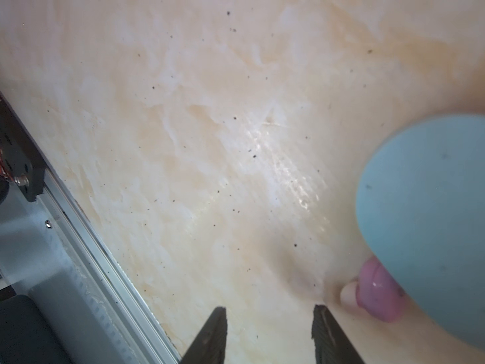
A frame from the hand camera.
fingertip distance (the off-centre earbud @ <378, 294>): 4.5 cm
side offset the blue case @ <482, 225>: right 4.6 cm
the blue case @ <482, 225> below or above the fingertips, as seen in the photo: above
